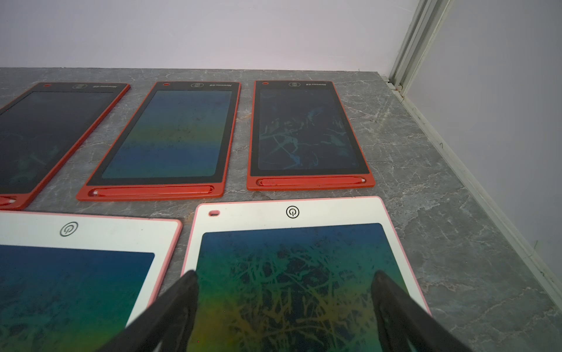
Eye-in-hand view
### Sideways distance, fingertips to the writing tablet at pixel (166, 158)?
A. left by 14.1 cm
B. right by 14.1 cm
A

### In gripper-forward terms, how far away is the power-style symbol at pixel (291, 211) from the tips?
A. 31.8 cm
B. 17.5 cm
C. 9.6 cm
C

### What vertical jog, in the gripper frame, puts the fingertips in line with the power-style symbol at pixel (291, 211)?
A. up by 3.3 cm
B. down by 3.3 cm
B

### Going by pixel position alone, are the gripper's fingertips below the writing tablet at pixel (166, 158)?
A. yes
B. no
A

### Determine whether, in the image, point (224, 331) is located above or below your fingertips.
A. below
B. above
A

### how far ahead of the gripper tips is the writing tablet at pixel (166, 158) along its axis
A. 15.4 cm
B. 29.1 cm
A

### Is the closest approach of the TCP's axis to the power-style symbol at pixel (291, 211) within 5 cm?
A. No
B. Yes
B

